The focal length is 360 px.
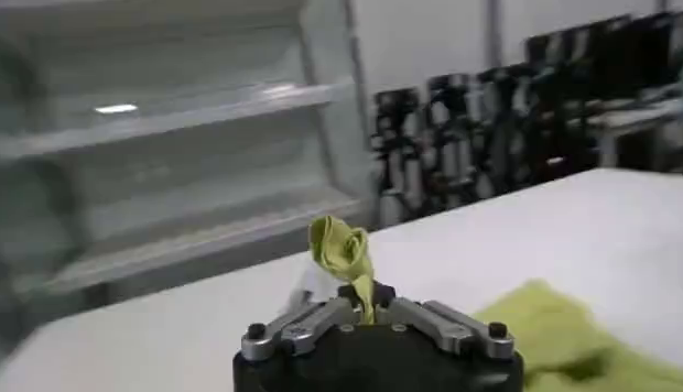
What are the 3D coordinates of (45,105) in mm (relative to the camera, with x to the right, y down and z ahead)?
(-971, -298, 1196)

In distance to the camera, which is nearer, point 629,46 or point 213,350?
point 213,350

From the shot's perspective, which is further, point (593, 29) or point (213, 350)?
point (593, 29)

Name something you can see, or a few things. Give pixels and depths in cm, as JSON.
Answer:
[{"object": "shirt", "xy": [563, 349], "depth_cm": 31.4}]

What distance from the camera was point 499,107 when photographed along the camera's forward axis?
60.80 inches

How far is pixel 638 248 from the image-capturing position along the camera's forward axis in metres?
0.49

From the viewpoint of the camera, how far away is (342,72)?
3.586ft

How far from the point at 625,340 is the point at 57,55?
5.171 feet

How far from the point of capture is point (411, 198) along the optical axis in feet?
4.38

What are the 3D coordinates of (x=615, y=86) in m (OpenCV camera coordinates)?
(1.245, -0.498, 1.639)

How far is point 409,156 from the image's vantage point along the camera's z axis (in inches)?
51.83

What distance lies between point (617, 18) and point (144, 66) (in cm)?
190.8

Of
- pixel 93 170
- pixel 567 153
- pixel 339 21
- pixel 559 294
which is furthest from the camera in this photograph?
pixel 567 153

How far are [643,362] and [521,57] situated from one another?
2077 mm

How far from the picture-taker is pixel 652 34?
154.0 centimetres

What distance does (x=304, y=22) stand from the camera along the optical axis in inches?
55.78

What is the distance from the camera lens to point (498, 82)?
1.50 m

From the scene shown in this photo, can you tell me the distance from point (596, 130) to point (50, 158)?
2037 mm
